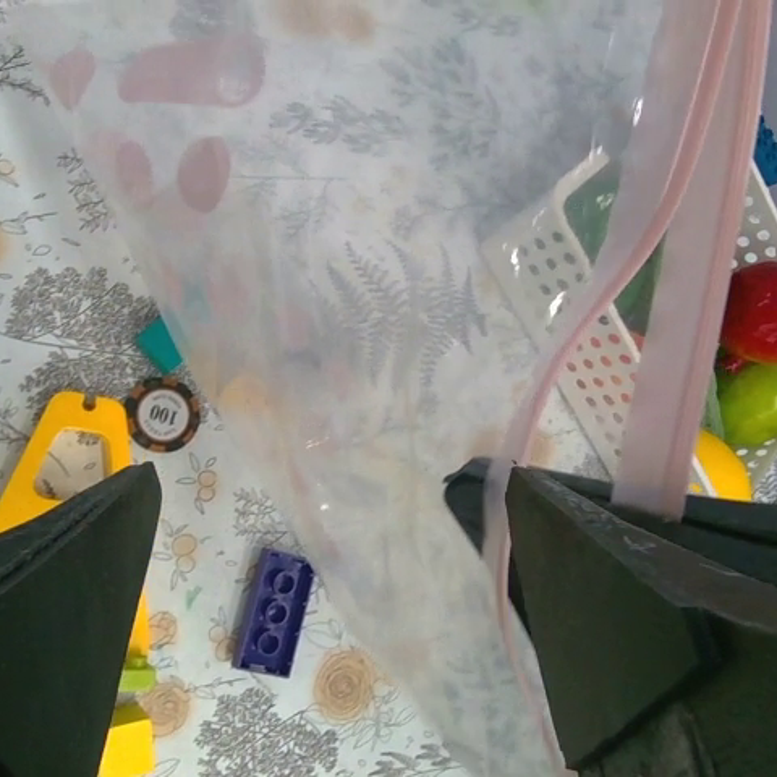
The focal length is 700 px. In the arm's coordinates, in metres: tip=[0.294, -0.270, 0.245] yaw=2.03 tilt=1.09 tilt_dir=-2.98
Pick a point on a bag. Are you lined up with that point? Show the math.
Bag: at (319, 138)
Spot straight below the gripper: (106, 488)
Error right in the image ≈ 0.117 m
Error up in the image ≈ 0.217 m
Image right, in the arm's axes = (cos(yaw), sin(yaw)) = (cos(2.03), sin(2.03)) = (-0.443, 0.896)
Image up, in the arm's axes = (-sin(yaw), cos(yaw)) = (-0.896, -0.443)
Move = error right × image right + error up × image up = 0.117 × (-0.443, 0.896) + 0.217 × (-0.896, -0.443) = (-0.246, 0.009) m
Goal = tip + move = (0.294, -0.270) + (-0.246, 0.009) = (0.048, -0.261) m
Length of the move = √((-0.246)² + 0.009²) = 0.246 m
Lined up (within 0.02 m)? 0.246 ≥ 0.02, so no
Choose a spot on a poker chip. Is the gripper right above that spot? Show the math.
Poker chip: at (162, 405)
Spot straight below the gripper: (106, 488)
Error right in the image ≈ 0.026 m
Error up in the image ≈ 0.044 m
Image right, in the arm's axes = (cos(yaw), sin(yaw)) = (cos(2.03), sin(2.03)) = (-0.443, 0.896)
Image up, in the arm's axes = (-sin(yaw), cos(yaw)) = (-0.896, -0.443)
Move = error right × image right + error up × image up = 0.026 × (-0.443, 0.896) + 0.044 × (-0.896, -0.443) = (-0.051, 0.004) m
Goal = tip + move = (0.294, -0.270) + (-0.051, 0.004) = (0.243, -0.266) m
Length of the move = √((-0.051)² + 0.004²) = 0.051 m
Lined up (within 0.02 m)? 0.051 ≥ 0.02, so no
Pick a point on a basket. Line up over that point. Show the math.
Basket: at (534, 251)
Spot straight below the gripper: (106, 488)
Error right in the image ≈ 0.245 m
Error up in the image ≈ 0.150 m
Image right, in the arm's axes = (cos(yaw), sin(yaw)) = (cos(2.03), sin(2.03)) = (-0.443, 0.896)
Image up, in the arm's axes = (-sin(yaw), cos(yaw)) = (-0.896, -0.443)
Move = error right × image right + error up × image up = 0.245 × (-0.443, 0.896) + 0.150 × (-0.896, -0.443) = (-0.243, 0.153) m
Goal = tip + move = (0.294, -0.270) + (-0.243, 0.153) = (0.051, -0.117) m
Length of the move = √((-0.243)² + 0.153²) = 0.287 m
Lined up to begin with (within 0.02 m)? 0.287 ≥ 0.02, so no
